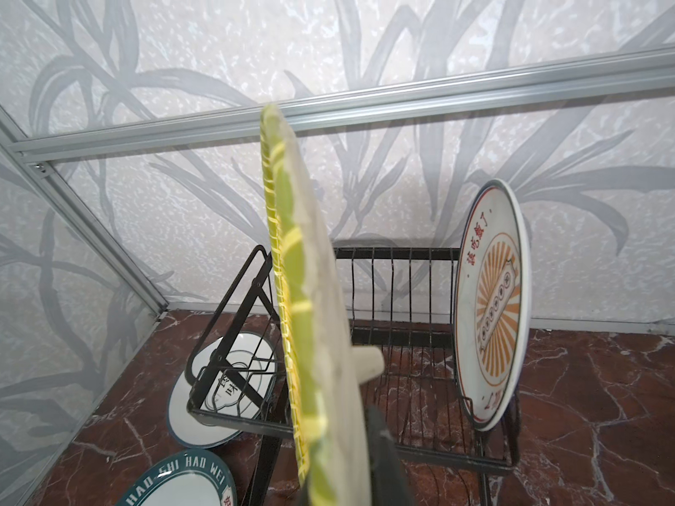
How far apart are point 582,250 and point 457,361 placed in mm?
318

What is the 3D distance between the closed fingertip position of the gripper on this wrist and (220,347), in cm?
24.1

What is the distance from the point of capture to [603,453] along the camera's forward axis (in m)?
0.356

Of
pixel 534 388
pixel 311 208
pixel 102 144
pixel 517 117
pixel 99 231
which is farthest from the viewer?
pixel 99 231

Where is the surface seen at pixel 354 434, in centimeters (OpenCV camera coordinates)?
(0.4, 3.7, 6.2)

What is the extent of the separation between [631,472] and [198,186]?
739mm

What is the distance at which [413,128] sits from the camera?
0.374 meters

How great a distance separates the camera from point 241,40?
35.7 cm

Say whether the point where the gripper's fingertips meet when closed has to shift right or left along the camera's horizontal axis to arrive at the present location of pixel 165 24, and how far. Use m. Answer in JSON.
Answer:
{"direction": "left", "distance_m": 0.218}

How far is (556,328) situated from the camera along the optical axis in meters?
0.490

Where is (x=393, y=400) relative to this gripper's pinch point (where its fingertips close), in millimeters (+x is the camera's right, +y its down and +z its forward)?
(88, 175, 367)

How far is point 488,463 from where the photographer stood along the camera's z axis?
183mm

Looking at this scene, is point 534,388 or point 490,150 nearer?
point 490,150

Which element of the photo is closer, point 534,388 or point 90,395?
point 534,388

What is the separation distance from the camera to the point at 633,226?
0.385 m

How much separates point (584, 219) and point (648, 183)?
0.246 ft

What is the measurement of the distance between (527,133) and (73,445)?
2.848 ft

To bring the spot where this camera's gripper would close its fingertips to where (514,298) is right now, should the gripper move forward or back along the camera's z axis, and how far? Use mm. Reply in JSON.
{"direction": "forward", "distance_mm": 92}

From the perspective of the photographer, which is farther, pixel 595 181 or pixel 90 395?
pixel 90 395

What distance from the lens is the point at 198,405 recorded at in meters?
0.262

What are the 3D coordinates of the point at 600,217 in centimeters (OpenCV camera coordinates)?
(37.9, -4.7, 38.9)

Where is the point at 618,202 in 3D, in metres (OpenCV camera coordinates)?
(0.386, -0.065, 0.371)

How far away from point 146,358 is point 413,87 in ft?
2.326

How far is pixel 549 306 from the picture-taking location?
50.8cm

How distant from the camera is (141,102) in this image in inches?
17.23

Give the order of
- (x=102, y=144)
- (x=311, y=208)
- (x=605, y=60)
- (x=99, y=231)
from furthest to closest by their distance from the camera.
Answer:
(x=99, y=231) → (x=102, y=144) → (x=605, y=60) → (x=311, y=208)

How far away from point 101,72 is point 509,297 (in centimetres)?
57.4
